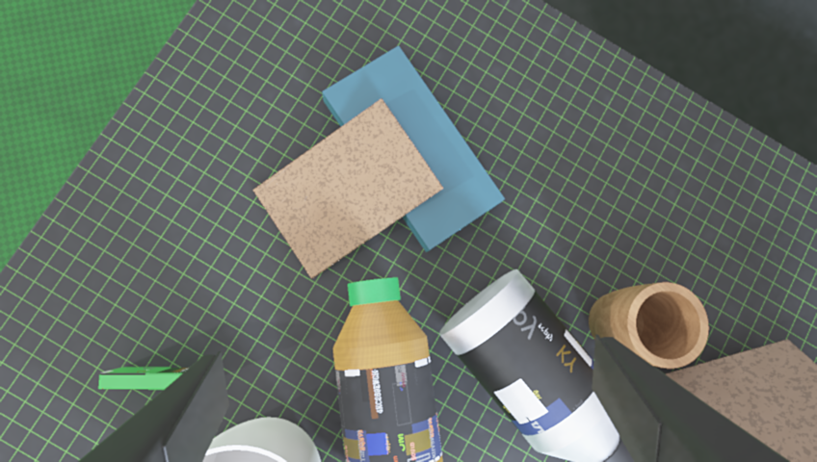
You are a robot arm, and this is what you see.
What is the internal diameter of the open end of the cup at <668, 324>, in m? approximately 0.038 m
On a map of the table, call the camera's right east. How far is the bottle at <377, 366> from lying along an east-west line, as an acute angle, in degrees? approximately 83°
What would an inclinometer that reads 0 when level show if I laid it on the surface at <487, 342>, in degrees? approximately 30°
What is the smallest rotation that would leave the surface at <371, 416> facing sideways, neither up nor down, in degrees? approximately 68°
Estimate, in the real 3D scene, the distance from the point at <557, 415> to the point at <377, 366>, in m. approximately 0.101 m
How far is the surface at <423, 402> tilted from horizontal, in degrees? approximately 44°
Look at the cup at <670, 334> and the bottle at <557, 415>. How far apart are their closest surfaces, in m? approximately 0.015 m
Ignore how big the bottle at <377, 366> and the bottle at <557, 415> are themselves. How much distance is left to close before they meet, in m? approximately 0.008 m
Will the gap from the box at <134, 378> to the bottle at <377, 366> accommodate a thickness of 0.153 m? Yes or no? no
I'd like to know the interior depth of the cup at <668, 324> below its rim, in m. approximately 0.057 m
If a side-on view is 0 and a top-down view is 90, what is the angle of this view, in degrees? approximately 81°
